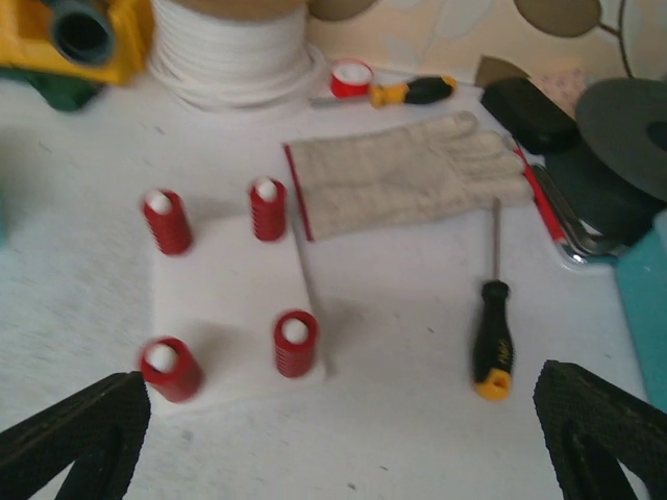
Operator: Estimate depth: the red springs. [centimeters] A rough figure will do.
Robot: Approximately 25 centimetres.
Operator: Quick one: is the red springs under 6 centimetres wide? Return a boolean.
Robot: True
